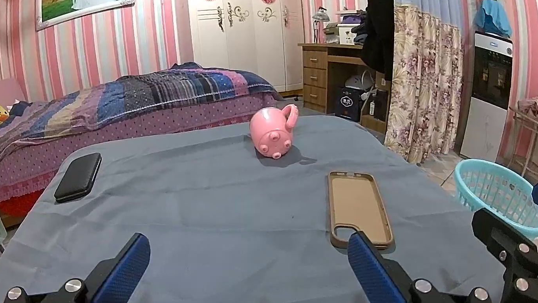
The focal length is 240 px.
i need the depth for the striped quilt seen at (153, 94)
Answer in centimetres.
117.3 centimetres, roughly.

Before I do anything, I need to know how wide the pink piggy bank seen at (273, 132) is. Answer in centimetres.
Approximately 7.9 centimetres.

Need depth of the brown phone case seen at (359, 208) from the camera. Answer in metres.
I'd estimate 0.288 metres.

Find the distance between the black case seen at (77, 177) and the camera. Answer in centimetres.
Roughly 38.6 centimetres.

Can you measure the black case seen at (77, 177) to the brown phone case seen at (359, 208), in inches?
About 19.0 inches apart.

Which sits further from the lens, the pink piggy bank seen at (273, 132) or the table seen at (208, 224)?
The pink piggy bank.

